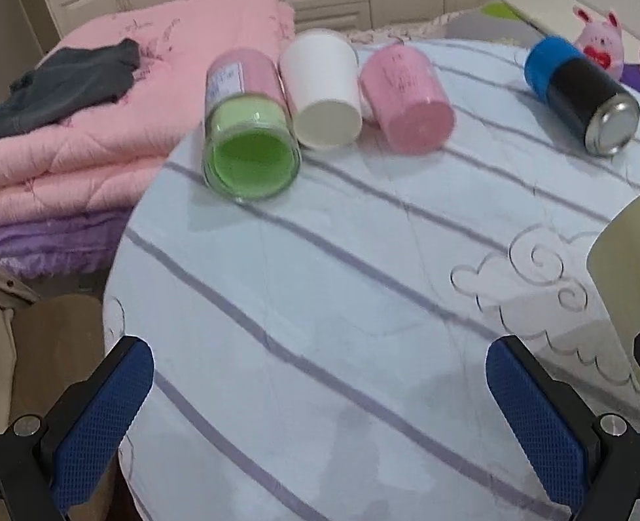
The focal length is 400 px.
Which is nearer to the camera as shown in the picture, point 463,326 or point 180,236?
point 463,326

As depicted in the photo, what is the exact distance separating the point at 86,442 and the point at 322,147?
0.27 metres

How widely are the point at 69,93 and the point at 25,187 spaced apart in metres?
0.24

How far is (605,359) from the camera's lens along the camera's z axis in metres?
0.18

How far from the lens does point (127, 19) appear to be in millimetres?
1095

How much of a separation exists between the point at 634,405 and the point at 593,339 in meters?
0.05

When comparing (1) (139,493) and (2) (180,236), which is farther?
(2) (180,236)

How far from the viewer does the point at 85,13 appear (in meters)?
1.46

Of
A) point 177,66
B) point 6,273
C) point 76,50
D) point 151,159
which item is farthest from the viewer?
point 76,50

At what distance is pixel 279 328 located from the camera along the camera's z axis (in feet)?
0.73

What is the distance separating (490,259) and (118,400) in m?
0.21

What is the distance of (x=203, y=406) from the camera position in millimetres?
196

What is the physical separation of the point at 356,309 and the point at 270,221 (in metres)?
0.09

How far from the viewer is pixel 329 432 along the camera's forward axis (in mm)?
182

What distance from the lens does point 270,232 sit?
0.27 meters

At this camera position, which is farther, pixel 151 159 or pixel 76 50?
pixel 76 50

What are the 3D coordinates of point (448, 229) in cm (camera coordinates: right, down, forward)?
(8.2, -1.9, 24.9)

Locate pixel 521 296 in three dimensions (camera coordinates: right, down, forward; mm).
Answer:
(116, 23, 213)

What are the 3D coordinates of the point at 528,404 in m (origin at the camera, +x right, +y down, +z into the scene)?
(0.051, 0.036, 0.085)

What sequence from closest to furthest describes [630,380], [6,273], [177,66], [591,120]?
[630,380] < [591,120] < [6,273] < [177,66]

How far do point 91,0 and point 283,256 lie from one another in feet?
6.59

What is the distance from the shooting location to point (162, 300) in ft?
0.79

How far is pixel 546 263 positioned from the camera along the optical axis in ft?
0.73
